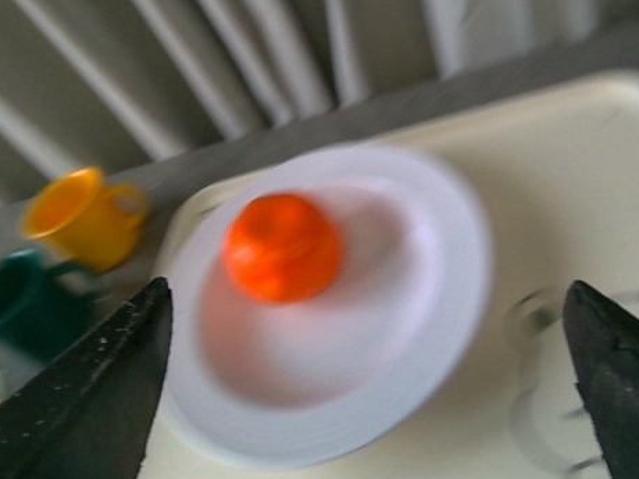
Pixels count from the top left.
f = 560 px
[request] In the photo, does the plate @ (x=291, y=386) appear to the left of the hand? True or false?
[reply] True.
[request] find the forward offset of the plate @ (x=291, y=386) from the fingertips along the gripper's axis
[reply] 14.7 cm.
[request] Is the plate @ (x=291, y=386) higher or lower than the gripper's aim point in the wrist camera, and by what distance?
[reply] Down 20.8 cm.
